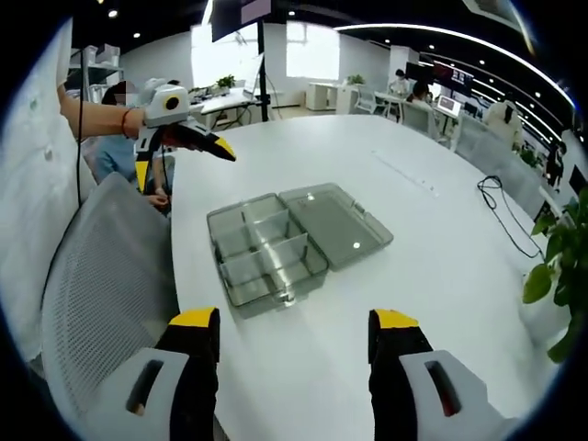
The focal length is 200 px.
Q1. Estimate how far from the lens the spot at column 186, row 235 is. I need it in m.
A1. 0.300m

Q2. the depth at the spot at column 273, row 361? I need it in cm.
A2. 16.9cm

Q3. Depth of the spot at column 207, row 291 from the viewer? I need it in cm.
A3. 22.8cm

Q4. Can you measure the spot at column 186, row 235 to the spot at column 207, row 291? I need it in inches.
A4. 4.9in

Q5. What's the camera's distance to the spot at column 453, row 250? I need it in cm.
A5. 27.0cm

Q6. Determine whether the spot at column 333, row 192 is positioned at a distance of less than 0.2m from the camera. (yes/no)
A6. no

